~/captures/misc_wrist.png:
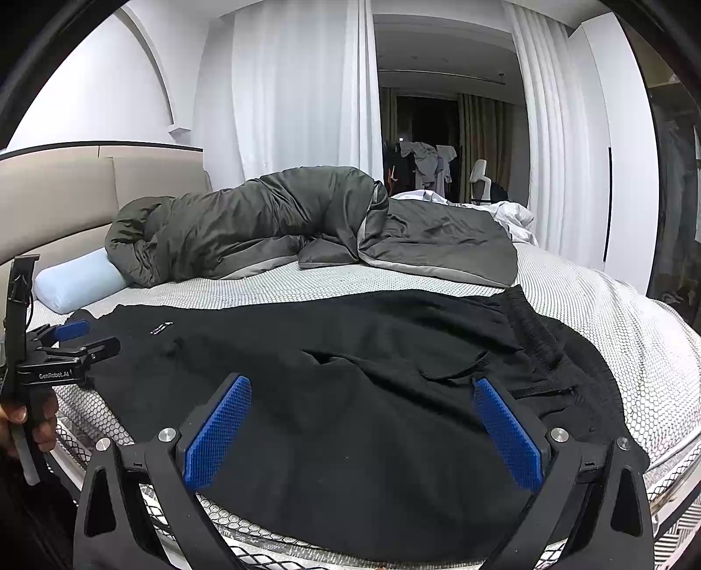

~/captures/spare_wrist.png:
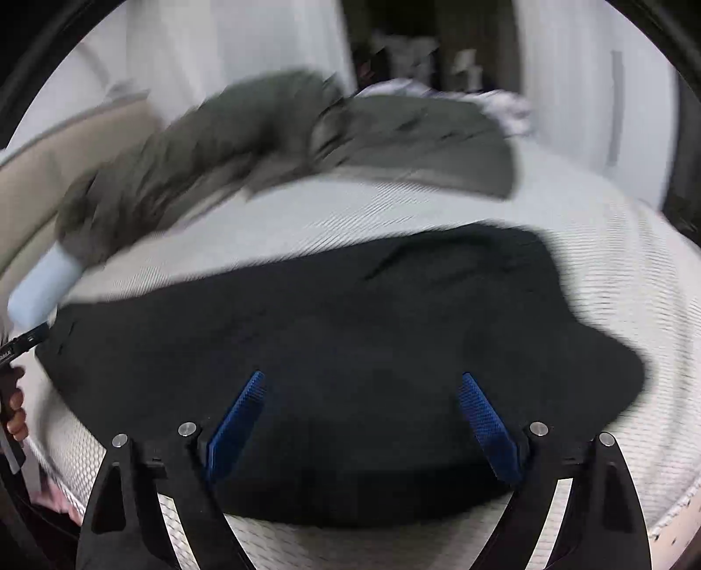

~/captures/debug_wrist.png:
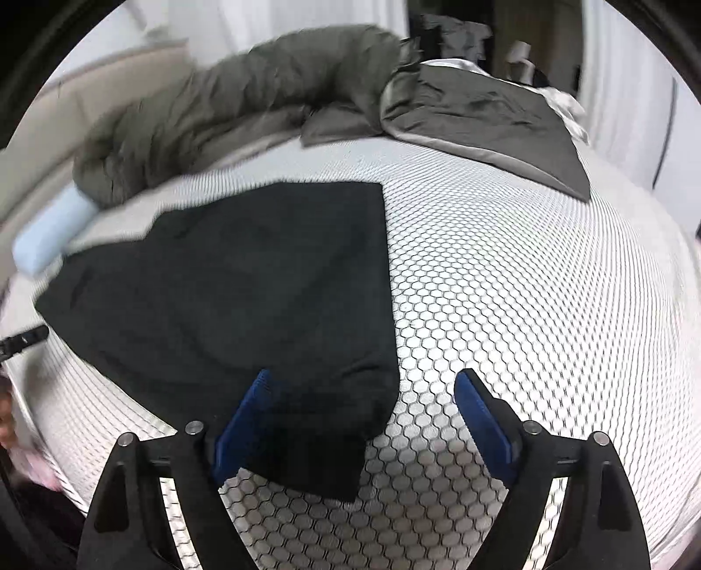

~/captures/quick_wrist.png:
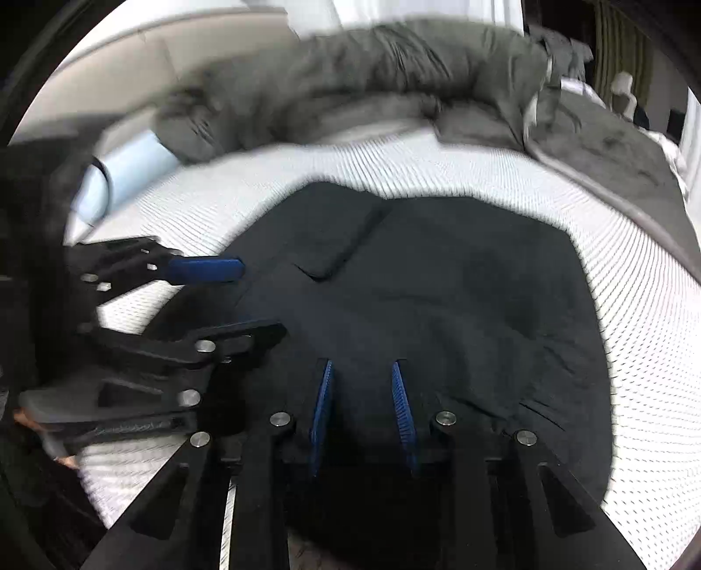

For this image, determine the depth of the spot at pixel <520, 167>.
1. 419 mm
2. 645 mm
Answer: 1.
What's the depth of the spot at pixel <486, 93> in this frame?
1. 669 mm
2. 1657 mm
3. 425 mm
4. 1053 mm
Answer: 3.
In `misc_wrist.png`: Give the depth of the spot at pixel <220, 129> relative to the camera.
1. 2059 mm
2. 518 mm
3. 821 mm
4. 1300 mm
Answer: 1.
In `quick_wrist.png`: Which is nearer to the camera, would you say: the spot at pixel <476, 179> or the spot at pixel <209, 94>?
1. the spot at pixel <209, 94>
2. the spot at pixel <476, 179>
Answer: 2.
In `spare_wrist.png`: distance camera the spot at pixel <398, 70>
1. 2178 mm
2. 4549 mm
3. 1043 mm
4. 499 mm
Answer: 1.
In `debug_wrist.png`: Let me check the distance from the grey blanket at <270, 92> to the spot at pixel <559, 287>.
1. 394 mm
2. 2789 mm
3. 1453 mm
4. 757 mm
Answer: 4.
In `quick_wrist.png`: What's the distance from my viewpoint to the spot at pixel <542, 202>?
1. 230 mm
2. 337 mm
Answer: 2.
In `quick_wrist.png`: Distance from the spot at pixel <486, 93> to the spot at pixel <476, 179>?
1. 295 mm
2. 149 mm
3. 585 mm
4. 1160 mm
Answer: 1.
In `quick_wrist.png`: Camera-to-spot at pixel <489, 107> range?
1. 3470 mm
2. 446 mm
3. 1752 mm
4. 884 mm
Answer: 2.
